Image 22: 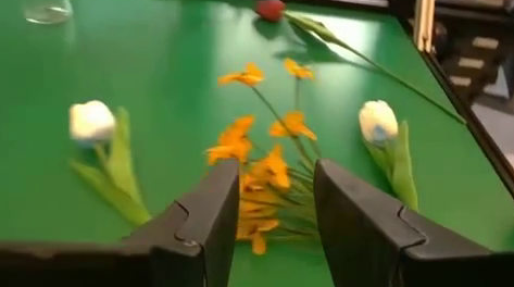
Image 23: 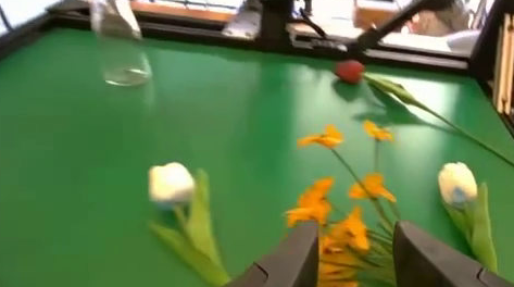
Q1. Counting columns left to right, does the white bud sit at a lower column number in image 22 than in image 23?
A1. yes

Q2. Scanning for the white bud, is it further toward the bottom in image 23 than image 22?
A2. yes

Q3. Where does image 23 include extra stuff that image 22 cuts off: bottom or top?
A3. top

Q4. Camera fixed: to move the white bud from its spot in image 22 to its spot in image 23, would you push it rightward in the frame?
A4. yes

